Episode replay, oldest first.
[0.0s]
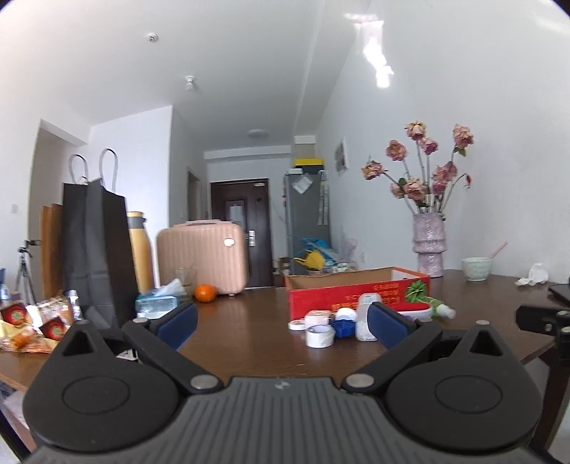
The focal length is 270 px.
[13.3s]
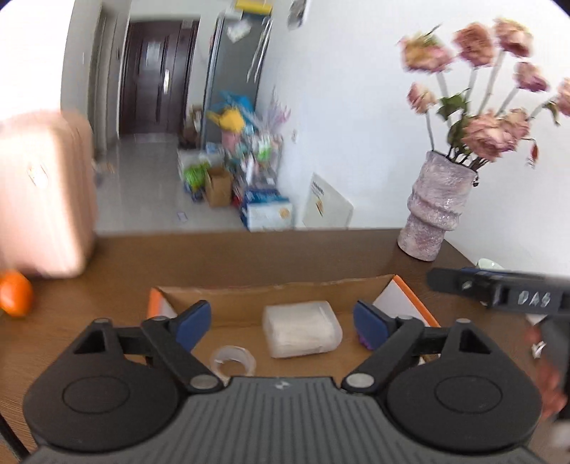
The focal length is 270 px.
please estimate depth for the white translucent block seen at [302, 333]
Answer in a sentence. The white translucent block seen at [302, 333] appears at a camera distance of 29.7cm.
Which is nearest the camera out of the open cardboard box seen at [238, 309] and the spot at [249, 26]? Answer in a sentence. Of the spot at [249, 26] and the open cardboard box seen at [238, 309], the one nearer the lens is the open cardboard box seen at [238, 309].
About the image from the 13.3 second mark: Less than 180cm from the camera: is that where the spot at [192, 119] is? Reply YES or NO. NO.
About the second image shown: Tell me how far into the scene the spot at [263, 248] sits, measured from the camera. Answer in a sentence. Relative to the camera, the spot at [263, 248] sits at a depth of 49.4cm.
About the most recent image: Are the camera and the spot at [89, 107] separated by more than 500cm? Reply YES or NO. NO.
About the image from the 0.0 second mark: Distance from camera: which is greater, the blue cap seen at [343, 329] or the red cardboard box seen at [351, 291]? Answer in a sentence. Of the blue cap seen at [343, 329] and the red cardboard box seen at [351, 291], the one with the larger depth is the red cardboard box.
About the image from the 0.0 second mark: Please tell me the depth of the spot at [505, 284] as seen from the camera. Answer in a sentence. Along the camera's viewing axis, the spot at [505, 284] is 58.2cm out.
